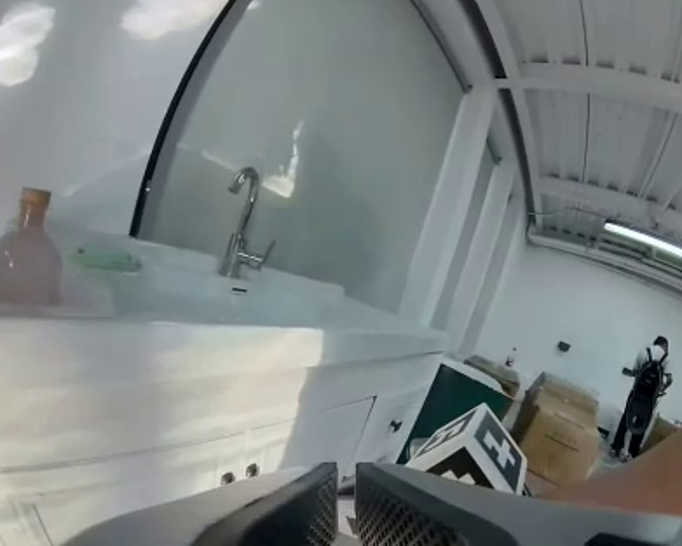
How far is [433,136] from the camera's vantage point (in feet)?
5.229

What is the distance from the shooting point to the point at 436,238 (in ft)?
5.538

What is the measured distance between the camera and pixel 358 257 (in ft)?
4.223

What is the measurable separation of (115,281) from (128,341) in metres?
0.298

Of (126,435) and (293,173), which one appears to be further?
(293,173)

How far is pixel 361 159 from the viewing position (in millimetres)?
1179

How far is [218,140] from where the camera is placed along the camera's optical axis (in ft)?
2.394

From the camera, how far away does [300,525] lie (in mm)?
62

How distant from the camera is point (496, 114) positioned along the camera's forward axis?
6.398 feet

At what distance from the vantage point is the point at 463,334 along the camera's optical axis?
236.4cm

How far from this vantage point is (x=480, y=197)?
2.388 m

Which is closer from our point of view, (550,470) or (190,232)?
(190,232)

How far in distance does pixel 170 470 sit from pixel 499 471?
0.985 feet

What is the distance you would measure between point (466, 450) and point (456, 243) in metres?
1.803

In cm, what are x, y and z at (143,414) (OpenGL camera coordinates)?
(-17.2, -11.3, -17.2)

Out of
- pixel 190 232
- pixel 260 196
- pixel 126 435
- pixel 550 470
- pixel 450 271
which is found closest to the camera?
pixel 126 435

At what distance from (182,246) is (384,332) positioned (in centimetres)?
62.5

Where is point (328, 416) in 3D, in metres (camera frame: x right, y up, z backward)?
(-0.020, -0.225, -0.374)

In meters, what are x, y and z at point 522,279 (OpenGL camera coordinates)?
(2.826, 0.002, -3.706)

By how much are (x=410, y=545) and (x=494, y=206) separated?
2.911m

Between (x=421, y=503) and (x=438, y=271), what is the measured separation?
172.1cm

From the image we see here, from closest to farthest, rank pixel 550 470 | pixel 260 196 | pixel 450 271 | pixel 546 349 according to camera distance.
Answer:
pixel 260 196 < pixel 550 470 < pixel 450 271 < pixel 546 349

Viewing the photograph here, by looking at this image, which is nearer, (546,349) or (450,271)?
(450,271)
